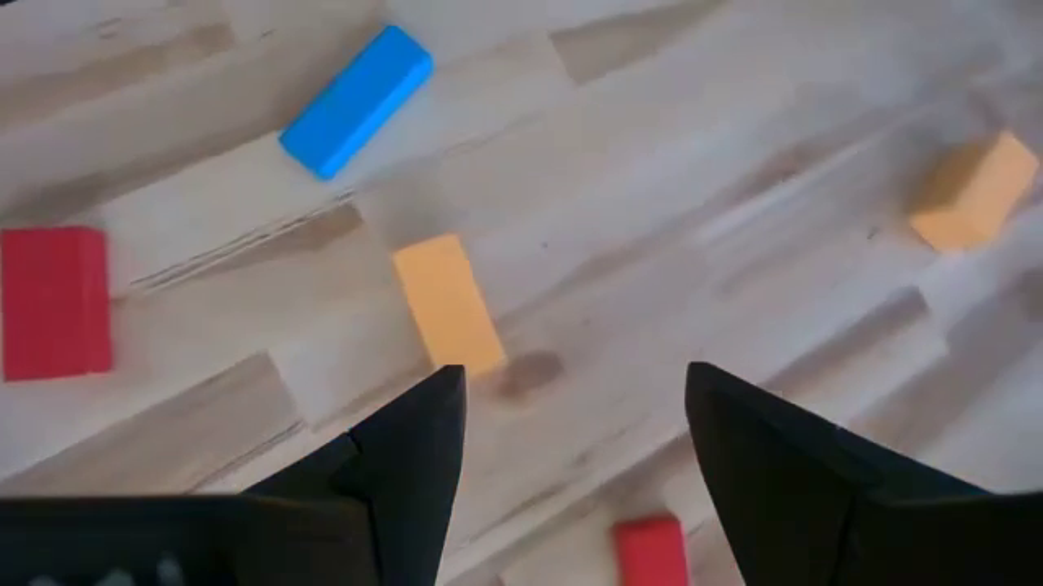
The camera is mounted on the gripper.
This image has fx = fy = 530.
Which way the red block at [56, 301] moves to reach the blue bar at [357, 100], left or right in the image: right.
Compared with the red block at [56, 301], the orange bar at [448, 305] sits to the right in the photo.
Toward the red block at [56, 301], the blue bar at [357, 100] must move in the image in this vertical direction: down.
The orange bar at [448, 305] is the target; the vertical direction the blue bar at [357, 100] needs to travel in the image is down.
